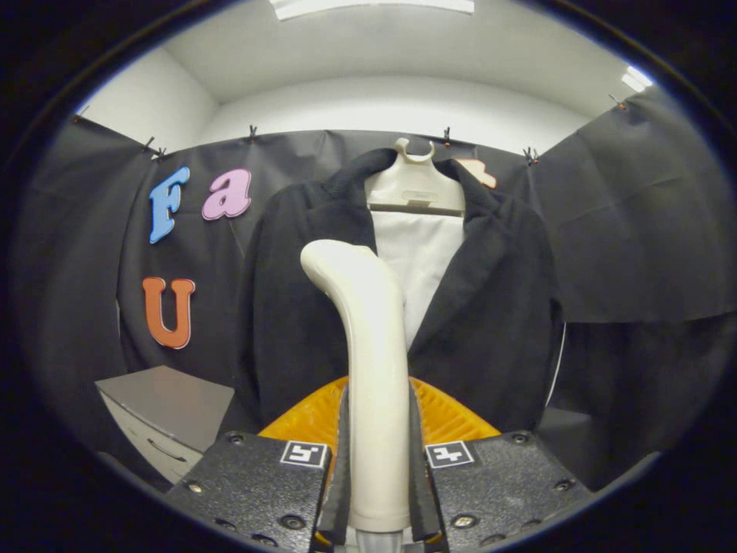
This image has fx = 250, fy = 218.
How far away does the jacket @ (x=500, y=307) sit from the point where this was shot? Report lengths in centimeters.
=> 24.4 cm
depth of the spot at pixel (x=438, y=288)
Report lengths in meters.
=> 0.248 m
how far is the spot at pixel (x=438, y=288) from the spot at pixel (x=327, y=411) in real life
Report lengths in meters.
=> 0.186 m
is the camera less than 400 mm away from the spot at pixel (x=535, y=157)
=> no
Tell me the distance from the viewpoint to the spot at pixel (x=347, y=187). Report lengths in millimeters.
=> 283 mm
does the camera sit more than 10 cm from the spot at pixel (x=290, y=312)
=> yes
